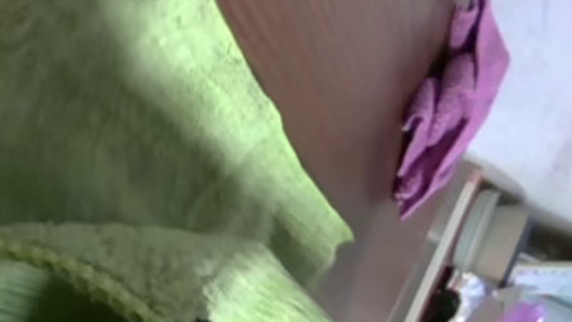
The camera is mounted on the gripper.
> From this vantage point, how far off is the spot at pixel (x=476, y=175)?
130.7 cm
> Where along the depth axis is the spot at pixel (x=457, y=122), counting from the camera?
53.5 cm
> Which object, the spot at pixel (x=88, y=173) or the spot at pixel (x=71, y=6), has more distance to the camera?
the spot at pixel (x=88, y=173)
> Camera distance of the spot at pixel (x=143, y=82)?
16.0 cm
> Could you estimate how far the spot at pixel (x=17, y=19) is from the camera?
11.6 cm
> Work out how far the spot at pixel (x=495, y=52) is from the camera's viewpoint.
55.0 cm
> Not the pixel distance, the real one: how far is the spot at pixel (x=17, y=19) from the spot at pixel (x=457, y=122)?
46.0 cm
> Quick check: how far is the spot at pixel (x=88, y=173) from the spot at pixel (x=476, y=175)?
122.8 cm
